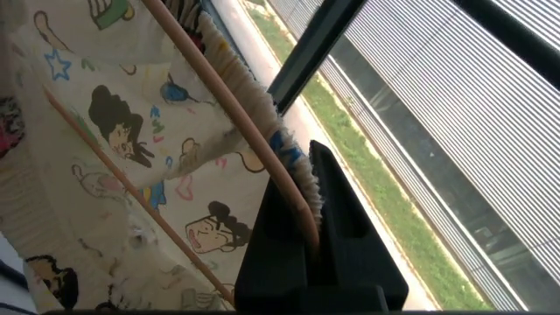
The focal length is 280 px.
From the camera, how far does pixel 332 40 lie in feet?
3.63
